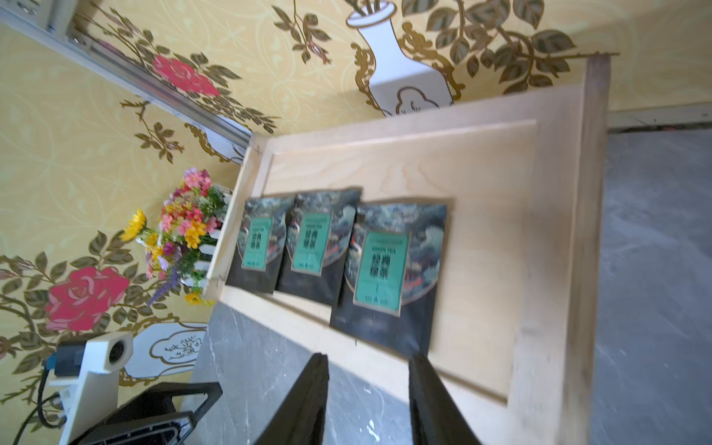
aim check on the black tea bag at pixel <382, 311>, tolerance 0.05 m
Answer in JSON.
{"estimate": true}
